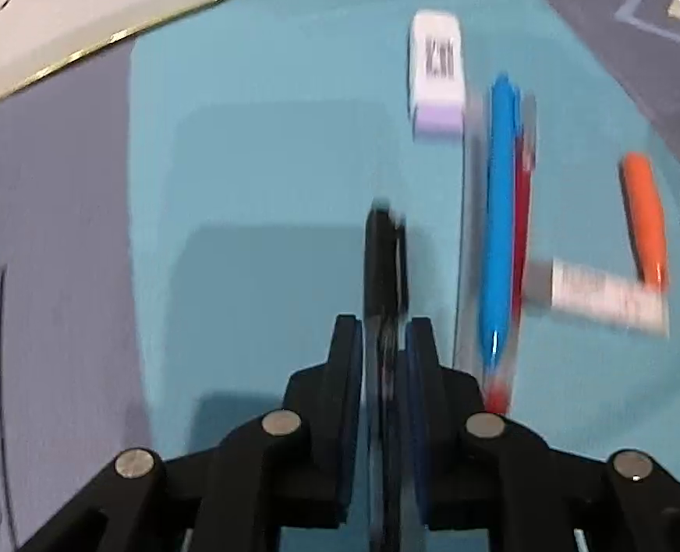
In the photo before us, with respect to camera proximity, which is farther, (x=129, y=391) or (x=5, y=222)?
(x=5, y=222)

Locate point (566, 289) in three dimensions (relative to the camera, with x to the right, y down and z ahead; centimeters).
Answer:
(7.7, 0.6, 15.0)

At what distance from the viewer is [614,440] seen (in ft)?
0.442

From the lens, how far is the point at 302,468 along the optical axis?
77 millimetres

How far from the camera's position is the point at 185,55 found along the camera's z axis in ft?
0.721

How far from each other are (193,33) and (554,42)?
0.671 feet

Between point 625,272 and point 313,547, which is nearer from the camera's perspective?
point 313,547

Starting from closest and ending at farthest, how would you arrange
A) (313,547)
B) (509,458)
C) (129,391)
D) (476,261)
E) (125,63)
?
(509,458) → (313,547) → (129,391) → (476,261) → (125,63)

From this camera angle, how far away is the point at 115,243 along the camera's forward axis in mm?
172

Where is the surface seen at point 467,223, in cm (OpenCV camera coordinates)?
(4.8, -1.9, 17.5)

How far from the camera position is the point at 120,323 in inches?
6.20

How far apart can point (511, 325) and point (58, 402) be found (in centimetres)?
15.9

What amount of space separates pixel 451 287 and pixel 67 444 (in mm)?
145

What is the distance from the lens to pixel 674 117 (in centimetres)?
20.3

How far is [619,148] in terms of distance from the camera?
19.2 centimetres

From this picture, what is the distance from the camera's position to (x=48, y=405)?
0.468ft

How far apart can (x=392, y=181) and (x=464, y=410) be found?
4.51 inches
